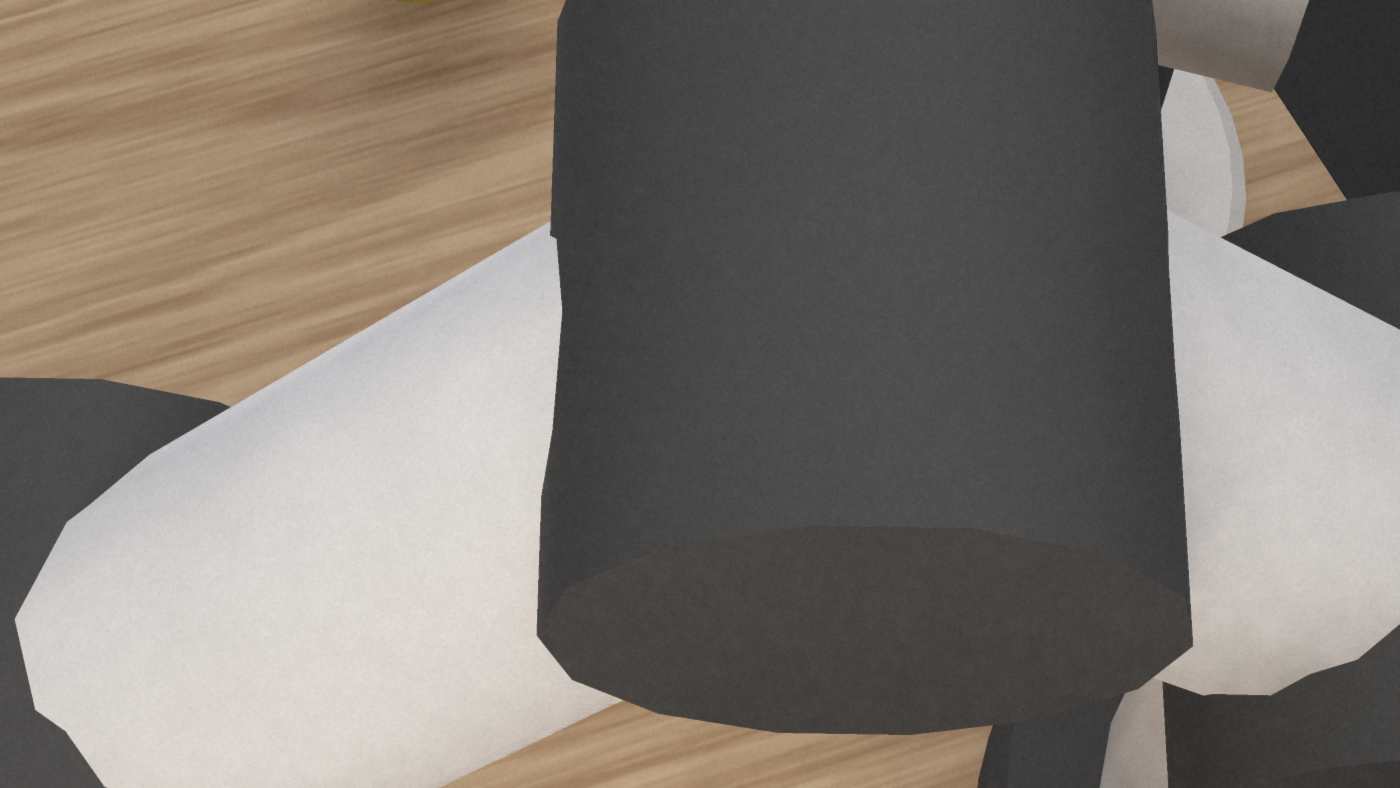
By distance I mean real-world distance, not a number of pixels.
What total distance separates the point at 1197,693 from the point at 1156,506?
4.24 inches

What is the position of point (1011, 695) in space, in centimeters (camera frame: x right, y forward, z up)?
(4.5, 41.9, -4.4)

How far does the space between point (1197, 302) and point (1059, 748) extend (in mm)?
243

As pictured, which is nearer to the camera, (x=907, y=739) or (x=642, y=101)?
(x=642, y=101)

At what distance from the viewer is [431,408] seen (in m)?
0.414

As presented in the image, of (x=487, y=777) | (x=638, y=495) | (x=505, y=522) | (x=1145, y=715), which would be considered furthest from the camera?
(x=487, y=777)

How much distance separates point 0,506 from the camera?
462 mm

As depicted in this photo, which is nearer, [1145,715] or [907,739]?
[1145,715]

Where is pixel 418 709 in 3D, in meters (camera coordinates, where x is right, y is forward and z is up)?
(-0.041, 0.428, -0.046)

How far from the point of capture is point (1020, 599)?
38.1 centimetres

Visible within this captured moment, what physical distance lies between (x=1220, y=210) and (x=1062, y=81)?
0.314m

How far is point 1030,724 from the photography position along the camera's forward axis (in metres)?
0.644

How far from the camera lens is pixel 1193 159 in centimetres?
70.1

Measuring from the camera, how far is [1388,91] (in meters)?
0.748

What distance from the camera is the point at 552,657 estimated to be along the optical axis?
41.8cm

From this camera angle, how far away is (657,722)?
68.0 cm

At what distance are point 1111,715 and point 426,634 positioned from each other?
264 mm

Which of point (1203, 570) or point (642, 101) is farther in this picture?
point (1203, 570)

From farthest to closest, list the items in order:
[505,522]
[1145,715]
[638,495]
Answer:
[1145,715], [505,522], [638,495]

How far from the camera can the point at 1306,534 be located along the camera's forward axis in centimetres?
43.3

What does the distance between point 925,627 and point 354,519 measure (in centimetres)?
8.6

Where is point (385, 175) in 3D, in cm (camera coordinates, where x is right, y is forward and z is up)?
(-8.0, 73.6, 5.5)

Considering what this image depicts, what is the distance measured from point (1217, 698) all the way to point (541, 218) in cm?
30.3
